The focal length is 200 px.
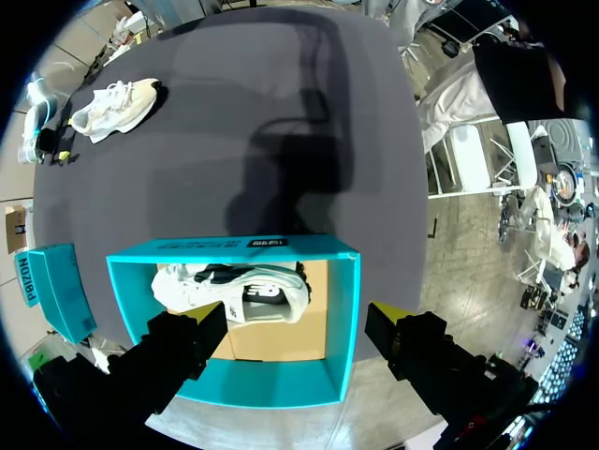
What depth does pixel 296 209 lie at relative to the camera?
351mm

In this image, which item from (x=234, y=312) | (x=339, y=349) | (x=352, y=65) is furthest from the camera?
(x=352, y=65)

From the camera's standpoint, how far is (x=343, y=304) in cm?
27.2

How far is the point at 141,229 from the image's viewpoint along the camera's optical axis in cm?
32.9

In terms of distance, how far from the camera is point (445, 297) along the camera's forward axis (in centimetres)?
132.3

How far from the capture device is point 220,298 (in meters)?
0.26

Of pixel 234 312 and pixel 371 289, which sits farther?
pixel 371 289

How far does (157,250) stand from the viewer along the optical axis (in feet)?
0.78

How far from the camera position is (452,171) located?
45.11 inches

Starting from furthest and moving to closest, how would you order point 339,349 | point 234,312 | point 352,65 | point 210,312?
point 352,65 > point 339,349 > point 234,312 > point 210,312

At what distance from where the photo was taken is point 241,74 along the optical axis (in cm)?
30.8

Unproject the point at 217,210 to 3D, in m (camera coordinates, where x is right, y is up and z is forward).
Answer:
(-0.147, 0.034, 0.339)

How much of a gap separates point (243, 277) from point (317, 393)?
27.4cm

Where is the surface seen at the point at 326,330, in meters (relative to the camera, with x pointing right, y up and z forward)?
(0.060, -0.215, 0.381)

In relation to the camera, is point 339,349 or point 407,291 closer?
point 339,349

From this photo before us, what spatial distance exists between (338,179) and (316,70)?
0.25 m

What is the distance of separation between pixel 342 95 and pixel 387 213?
260mm

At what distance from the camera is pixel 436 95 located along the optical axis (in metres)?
0.58

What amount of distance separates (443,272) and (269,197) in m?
1.61

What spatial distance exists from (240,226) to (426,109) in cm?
98.5

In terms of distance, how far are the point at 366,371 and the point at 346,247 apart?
5.846 feet

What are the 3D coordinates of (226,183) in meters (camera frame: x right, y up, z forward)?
(-0.130, 0.083, 0.335)
